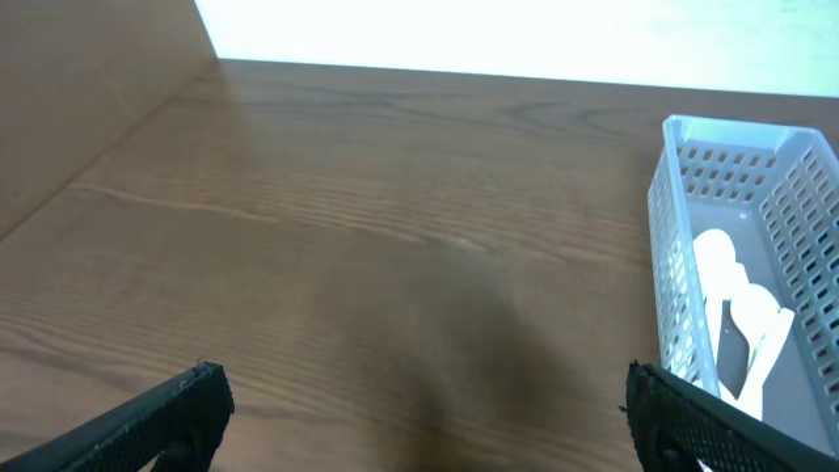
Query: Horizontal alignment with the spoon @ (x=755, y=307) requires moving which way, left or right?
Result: right
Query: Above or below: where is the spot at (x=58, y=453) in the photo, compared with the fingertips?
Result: below
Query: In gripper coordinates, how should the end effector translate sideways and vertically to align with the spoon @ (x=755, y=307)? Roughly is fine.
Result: right: 27 cm; down: 13 cm
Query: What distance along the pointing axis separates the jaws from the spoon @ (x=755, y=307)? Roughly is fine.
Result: 21 cm
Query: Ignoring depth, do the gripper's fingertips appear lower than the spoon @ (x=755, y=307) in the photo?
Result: yes
